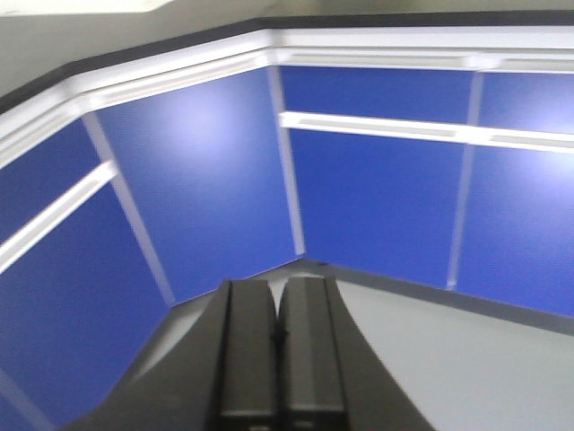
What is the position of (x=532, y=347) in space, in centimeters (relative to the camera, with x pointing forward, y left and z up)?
(114.9, -65.7, -38.9)

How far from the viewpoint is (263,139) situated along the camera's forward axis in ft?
3.337

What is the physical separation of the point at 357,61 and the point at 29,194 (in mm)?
632

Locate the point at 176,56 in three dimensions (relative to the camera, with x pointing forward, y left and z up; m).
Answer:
(0.863, 0.200, 0.276)

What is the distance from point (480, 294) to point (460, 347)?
0.572 feet

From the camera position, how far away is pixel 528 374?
1.092 m

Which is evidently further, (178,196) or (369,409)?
(178,196)

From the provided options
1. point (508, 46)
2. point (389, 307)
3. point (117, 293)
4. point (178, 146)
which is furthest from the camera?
point (389, 307)

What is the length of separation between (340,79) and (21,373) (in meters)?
0.780

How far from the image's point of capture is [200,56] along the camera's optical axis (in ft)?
2.841

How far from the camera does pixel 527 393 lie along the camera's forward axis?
1.060m

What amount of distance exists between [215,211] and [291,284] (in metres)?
0.998

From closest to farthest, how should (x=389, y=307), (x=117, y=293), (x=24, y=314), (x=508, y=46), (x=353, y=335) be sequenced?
(x=353, y=335) < (x=508, y=46) < (x=24, y=314) < (x=117, y=293) < (x=389, y=307)

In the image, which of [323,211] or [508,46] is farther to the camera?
[323,211]

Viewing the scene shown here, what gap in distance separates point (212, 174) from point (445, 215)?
527 mm

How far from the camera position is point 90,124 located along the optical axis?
860mm

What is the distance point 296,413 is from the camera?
7.1 cm

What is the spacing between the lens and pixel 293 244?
1261 mm

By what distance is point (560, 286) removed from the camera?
933 millimetres

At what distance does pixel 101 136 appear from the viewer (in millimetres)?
879

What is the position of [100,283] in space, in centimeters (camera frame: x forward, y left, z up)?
(95.8, 38.5, -18.7)

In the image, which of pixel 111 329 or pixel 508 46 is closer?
pixel 508 46

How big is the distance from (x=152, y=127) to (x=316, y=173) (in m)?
0.382
